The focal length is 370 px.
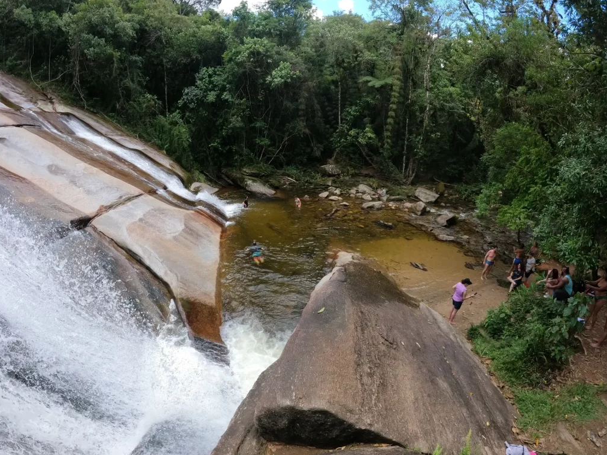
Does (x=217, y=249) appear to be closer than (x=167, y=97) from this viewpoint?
Yes

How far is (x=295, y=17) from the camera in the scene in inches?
831

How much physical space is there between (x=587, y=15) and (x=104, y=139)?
16517 mm

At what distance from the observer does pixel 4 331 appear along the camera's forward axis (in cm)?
660

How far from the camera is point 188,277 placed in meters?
9.43

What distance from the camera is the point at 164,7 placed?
20547 mm

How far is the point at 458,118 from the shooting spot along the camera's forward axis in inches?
784

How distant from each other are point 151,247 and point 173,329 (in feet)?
8.44

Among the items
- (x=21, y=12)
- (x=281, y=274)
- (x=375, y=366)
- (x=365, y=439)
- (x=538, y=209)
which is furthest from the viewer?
(x=21, y=12)

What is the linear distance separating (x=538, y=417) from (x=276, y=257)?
8.18m

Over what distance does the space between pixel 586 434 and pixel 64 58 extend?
2387cm

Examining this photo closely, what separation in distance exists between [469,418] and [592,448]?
1.88m

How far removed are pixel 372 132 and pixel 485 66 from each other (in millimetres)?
9157

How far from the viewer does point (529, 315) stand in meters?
8.05

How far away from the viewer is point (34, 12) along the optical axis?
1758cm

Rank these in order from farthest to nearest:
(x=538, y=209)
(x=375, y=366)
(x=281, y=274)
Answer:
1. (x=281, y=274)
2. (x=538, y=209)
3. (x=375, y=366)

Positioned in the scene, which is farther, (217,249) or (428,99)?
(428,99)

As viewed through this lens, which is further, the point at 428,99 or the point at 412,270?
the point at 428,99

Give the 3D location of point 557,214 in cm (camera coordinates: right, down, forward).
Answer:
(479, -24, 704)

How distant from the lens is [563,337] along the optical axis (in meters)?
6.93

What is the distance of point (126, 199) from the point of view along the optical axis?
1109 centimetres

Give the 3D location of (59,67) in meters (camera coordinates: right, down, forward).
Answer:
(-12.12, -7.93, 18.58)

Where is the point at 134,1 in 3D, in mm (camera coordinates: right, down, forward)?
(-10051, -13432, 22219)
